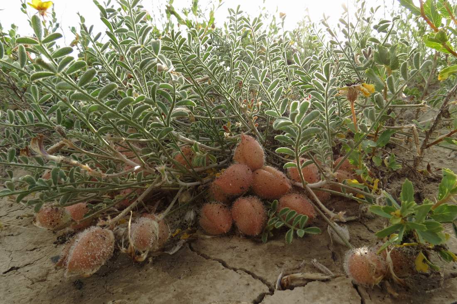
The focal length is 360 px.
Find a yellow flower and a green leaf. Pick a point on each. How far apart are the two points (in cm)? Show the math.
Yellow flower: at (356, 90), depth ≈ 21.9 cm
Green leaf: at (435, 44), depth ≈ 21.2 cm
Gap in the image plane ≈ 5.1 cm
Depth gap = 21.9 − 21.2 = 0.7 cm
Distance = √(gap in the image plane² + depth gap²) = √(5.1² + 0.7²) = 5.1 cm
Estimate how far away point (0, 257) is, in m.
0.279
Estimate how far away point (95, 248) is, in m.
0.227
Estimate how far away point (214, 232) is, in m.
0.265
